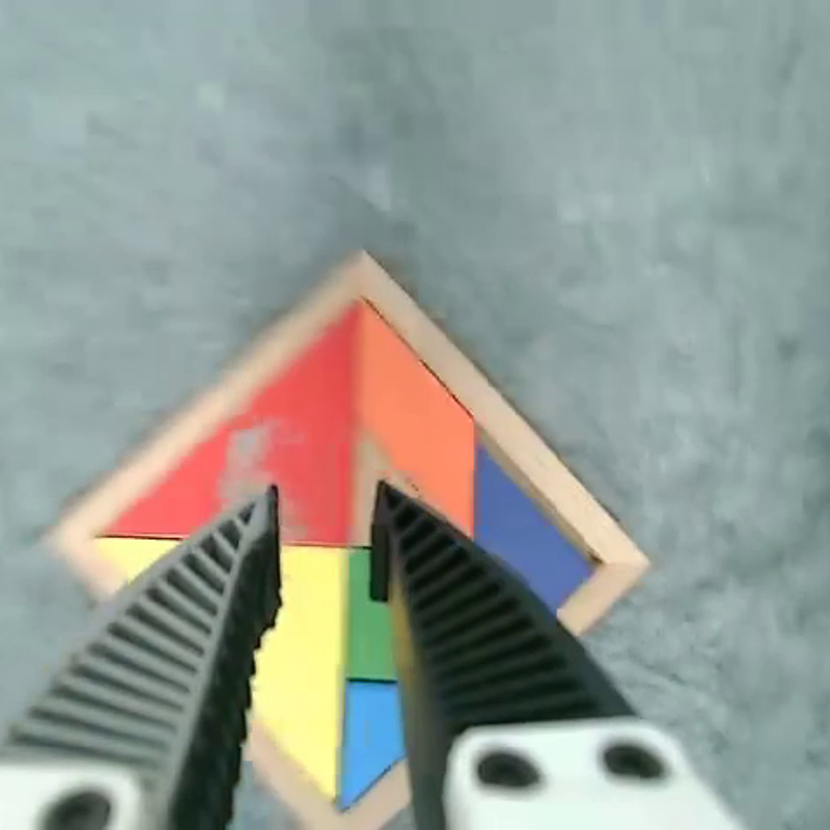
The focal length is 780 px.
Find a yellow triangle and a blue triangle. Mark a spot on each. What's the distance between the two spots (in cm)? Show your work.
Yellow triangle: pixel (300, 661), depth ~ 21.0 cm
Blue triangle: pixel (372, 747), depth ~ 21.0 cm
Offset across the image ~ 3.0 cm
Depth offset = 21.0 - 21.0 = 0.0 cm
Distance = sqrt(offset across the image**2 + depth offset**2) = sqrt(3.0**2 + 0.0**2) = 3.0 cm
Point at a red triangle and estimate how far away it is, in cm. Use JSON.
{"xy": [291, 440], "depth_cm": 21.0}
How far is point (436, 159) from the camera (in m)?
0.210
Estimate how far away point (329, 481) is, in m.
0.210
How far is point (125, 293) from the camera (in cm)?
21.4
